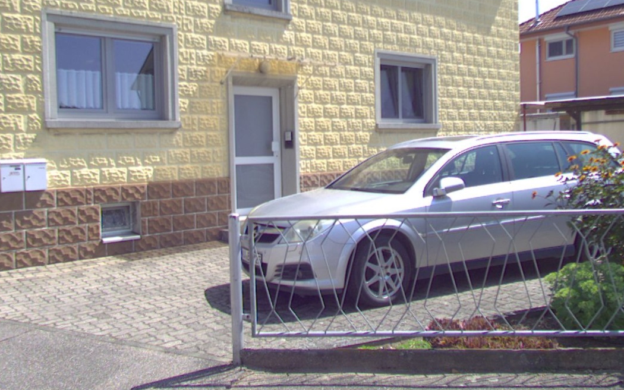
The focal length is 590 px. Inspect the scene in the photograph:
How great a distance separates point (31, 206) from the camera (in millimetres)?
7176

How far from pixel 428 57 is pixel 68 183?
7.72m

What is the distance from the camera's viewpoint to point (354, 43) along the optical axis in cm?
1084

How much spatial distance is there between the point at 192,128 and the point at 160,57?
1.10m

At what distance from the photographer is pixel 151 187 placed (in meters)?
8.21

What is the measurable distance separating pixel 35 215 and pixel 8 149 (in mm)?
853

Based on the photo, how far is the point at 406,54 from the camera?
11.8m

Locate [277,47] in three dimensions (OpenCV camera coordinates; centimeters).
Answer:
(-58, -237, 966)

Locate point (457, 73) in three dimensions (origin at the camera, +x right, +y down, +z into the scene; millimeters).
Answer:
(3144, -2567, 12960)

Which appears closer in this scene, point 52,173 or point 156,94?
point 52,173

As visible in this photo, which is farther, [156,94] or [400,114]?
[400,114]

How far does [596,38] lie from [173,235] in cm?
2631

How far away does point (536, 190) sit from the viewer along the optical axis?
605cm

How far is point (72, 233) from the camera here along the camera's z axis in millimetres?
7530

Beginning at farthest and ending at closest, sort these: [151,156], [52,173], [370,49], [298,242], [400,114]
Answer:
[400,114] → [370,49] → [151,156] → [52,173] → [298,242]

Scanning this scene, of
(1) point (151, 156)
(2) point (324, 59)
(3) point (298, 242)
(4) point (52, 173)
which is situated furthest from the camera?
(2) point (324, 59)

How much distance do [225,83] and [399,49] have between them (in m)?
4.18

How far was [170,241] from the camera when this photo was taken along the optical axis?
846 centimetres

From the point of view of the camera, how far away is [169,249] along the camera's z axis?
8.38 m

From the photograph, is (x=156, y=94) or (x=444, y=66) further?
(x=444, y=66)

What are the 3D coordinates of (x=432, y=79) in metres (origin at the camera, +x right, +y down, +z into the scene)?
(2.51, -2.33, 12.43)

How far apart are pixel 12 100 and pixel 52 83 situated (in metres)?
0.51

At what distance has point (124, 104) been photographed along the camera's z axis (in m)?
8.30
